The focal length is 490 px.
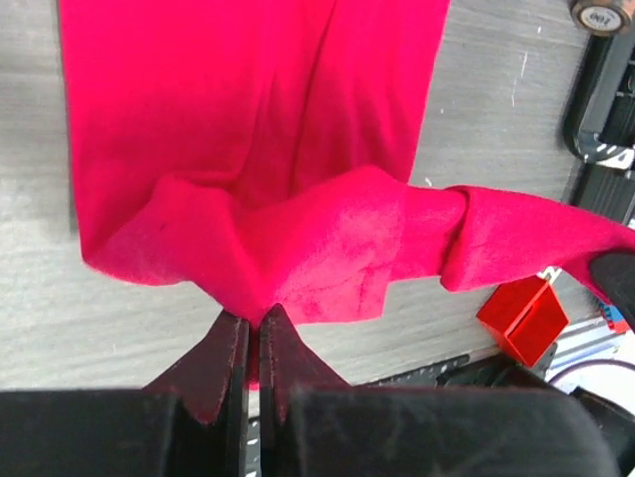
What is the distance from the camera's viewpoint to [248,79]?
252 mm

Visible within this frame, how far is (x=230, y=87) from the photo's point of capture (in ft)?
0.81

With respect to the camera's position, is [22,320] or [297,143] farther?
[297,143]

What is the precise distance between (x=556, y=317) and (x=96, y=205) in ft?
1.52

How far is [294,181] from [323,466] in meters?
0.26

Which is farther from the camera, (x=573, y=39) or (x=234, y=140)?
(x=573, y=39)

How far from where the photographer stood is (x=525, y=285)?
1.572 ft

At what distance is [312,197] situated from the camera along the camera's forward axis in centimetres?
17.0

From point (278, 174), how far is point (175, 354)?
12.5 centimetres

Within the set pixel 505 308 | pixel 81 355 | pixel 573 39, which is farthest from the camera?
pixel 505 308

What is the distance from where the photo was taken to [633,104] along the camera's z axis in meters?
0.45

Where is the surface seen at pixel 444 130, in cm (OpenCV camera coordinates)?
(8.8, -7.6, 36.2)

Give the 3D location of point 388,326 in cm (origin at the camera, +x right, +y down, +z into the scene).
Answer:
(5.7, 7.2, 41.2)

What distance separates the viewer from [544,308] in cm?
51.3

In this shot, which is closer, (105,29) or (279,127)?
(105,29)

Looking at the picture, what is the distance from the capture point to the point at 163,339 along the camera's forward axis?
284 mm

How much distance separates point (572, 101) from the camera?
44.3 centimetres

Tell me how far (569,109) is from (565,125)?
13mm

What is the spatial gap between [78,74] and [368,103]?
0.537ft

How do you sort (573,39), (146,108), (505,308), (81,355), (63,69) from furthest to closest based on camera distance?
(505,308) → (573,39) → (81,355) → (146,108) → (63,69)

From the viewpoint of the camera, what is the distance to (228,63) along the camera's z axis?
0.793ft

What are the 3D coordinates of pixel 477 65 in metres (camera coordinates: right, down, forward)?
(0.109, -0.119, 0.356)

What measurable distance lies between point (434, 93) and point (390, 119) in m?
0.05
